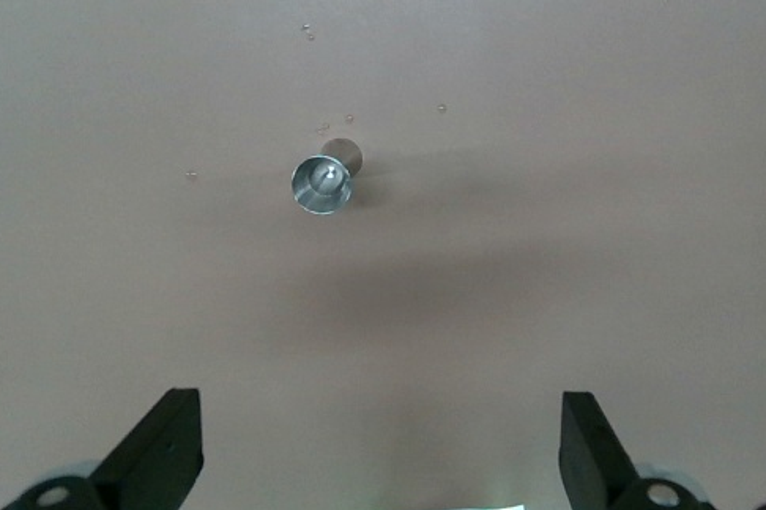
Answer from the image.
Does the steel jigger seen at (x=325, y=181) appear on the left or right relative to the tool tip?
Left.
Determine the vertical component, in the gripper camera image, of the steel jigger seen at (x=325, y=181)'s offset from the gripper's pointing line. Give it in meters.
Up: 0.024 metres.
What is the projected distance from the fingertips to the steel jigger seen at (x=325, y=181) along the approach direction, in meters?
0.336 metres.
